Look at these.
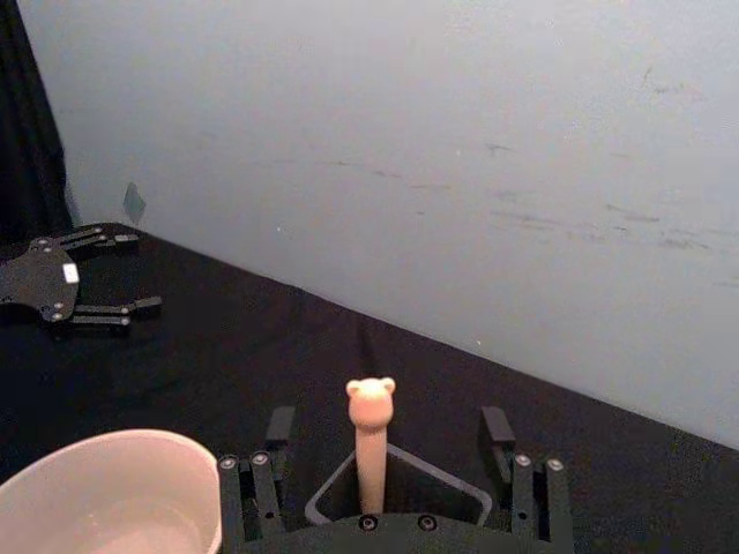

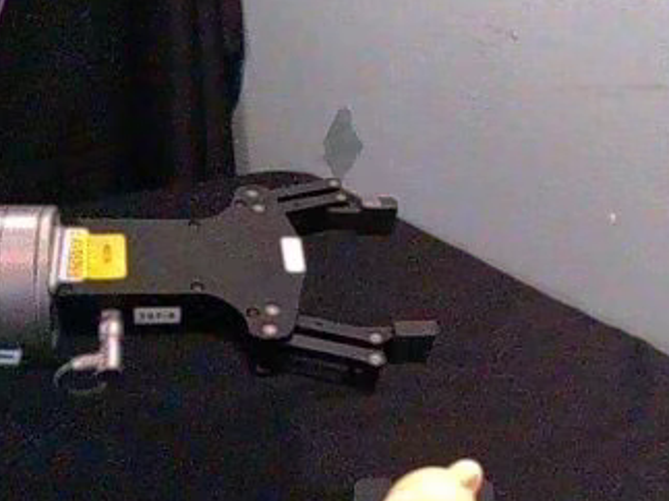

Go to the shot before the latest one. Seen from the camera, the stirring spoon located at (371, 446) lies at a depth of 7.6 in.
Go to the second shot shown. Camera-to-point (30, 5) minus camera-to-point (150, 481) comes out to 17.5 in.
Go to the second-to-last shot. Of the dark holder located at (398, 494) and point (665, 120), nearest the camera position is the dark holder located at (398, 494).
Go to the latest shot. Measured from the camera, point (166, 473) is 16.8 in away.
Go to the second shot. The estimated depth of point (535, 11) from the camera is 22.3 in.
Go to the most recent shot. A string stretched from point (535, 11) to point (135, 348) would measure 14.1 in.
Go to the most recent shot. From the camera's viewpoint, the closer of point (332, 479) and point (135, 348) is point (332, 479).
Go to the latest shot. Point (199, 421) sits 18.5 in from the camera.
